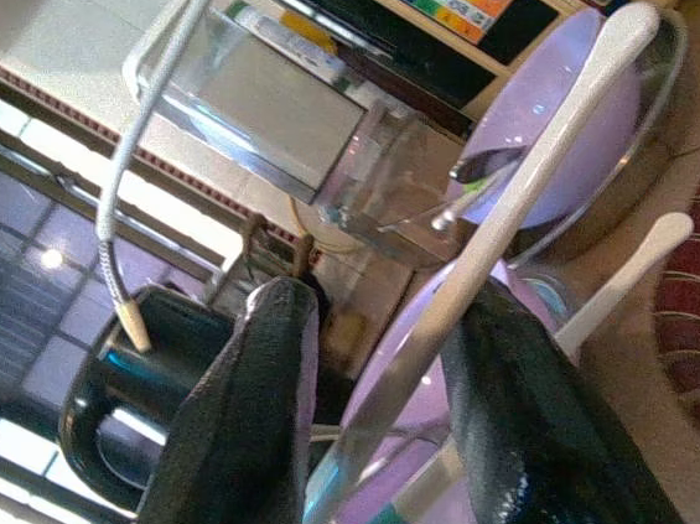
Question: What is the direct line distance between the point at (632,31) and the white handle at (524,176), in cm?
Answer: ~2.9 cm

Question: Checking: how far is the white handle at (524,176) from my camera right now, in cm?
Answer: ~9.0 cm

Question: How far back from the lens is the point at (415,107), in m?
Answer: ~0.487 m

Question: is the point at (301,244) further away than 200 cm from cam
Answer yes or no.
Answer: No

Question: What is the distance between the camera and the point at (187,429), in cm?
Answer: ~6.2 cm

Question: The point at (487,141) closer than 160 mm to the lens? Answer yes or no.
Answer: No

